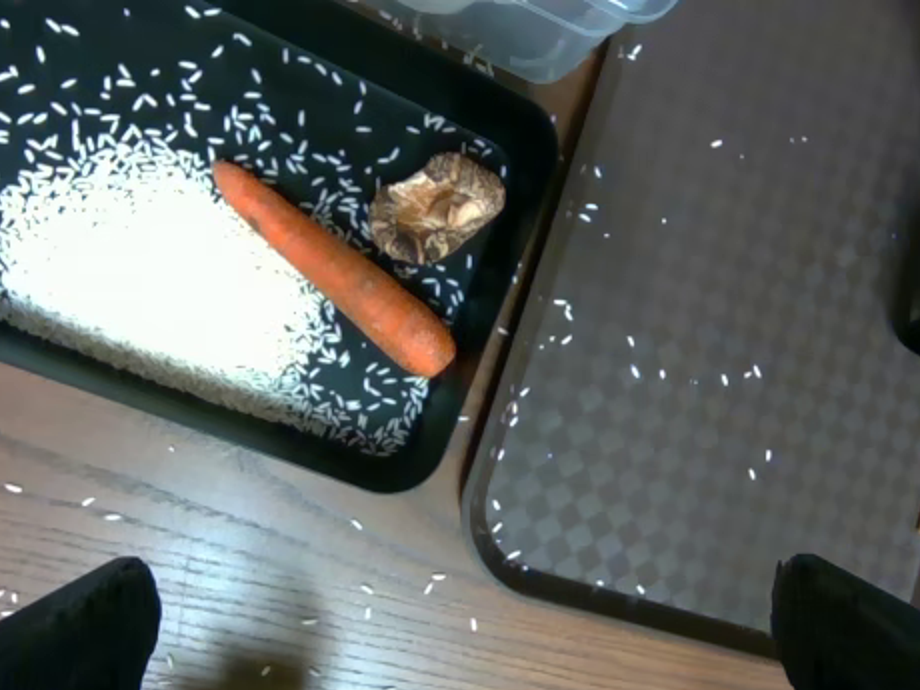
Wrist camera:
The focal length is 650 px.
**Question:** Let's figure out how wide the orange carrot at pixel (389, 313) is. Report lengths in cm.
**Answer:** 2.2 cm

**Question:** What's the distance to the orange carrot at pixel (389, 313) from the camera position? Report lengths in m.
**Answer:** 0.289 m

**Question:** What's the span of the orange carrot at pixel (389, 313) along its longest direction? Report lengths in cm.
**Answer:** 13.2 cm

